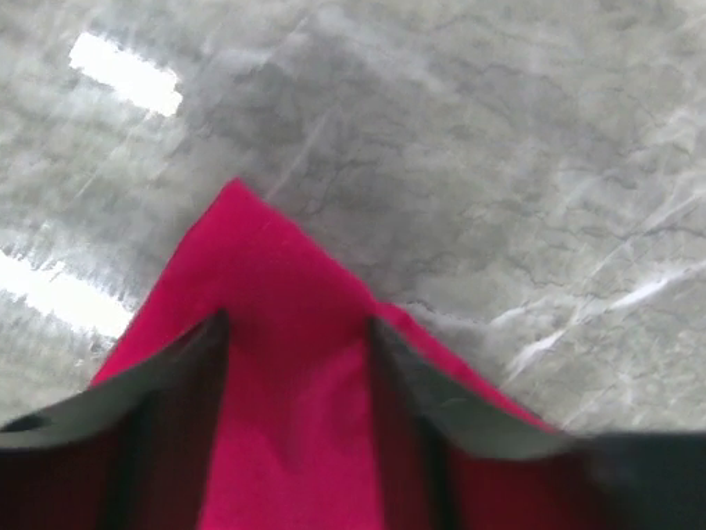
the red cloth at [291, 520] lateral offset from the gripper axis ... Left: 1 millimeter
